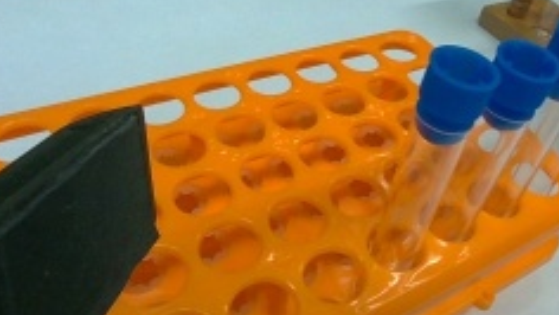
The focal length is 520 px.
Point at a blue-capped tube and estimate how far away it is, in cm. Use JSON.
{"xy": [460, 76], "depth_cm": 11.8}
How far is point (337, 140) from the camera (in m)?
0.193
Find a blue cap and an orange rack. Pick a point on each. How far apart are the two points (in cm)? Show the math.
Blue cap: at (527, 65), depth ≈ 12.8 cm
Orange rack: at (259, 306), depth ≈ 14.5 cm
Gap across the image ≈ 9.7 cm
Depth gap = 14.5 − 12.8 = 1.7 cm
Total distance = √(gap across the image² + depth gap²) = √(9.7² + 1.7²) = 9.8 cm
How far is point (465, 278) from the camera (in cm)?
16.2
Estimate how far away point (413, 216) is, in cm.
14.2
